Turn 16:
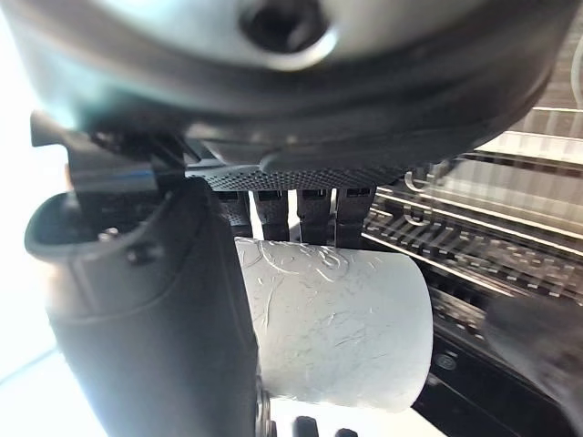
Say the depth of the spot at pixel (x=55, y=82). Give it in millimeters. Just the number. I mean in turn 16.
48

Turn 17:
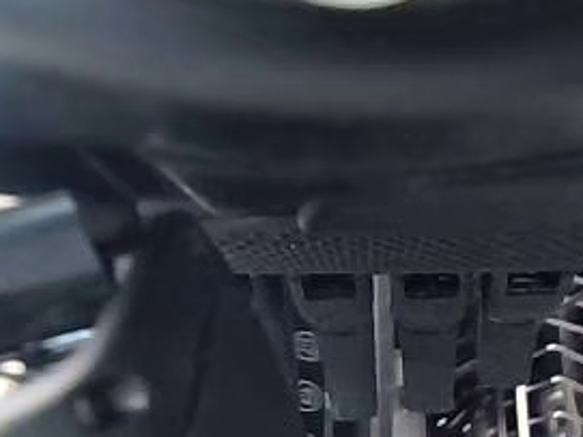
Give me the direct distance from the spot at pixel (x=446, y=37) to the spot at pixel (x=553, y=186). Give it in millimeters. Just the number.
20

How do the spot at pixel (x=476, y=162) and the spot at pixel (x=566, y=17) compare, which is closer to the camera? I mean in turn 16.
spot at pixel (x=566, y=17)

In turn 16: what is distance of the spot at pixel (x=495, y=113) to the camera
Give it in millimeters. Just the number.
55

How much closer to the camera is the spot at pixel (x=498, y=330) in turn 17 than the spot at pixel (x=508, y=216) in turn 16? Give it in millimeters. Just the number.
297

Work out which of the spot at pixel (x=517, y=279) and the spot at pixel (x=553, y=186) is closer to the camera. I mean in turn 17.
spot at pixel (x=553, y=186)

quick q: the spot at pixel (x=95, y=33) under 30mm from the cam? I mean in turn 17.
no

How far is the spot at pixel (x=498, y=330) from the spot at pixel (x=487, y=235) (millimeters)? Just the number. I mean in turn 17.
61

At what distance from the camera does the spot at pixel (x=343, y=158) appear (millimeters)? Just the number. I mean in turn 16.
65

